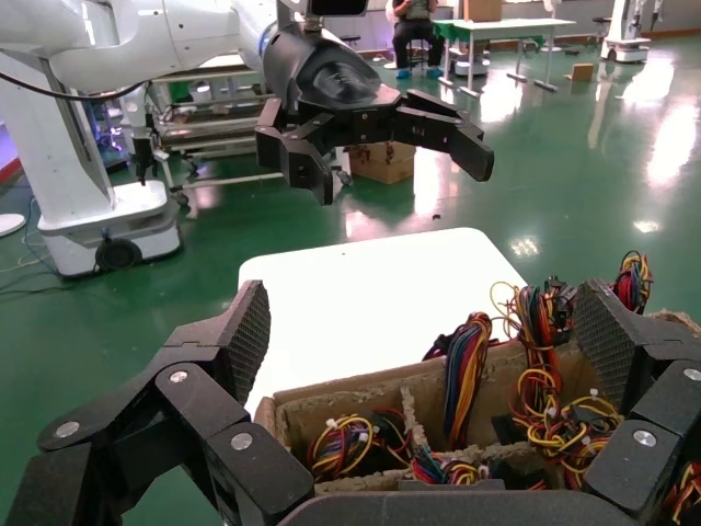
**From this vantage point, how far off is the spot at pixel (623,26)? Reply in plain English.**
The distance between the lens and the spot at pixel (623,26) is 596cm.

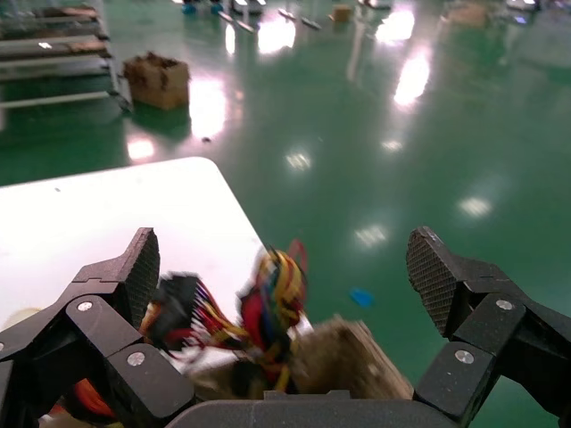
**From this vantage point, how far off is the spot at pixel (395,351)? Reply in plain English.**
The distance between the lens and the spot at pixel (395,351) is 131cm.

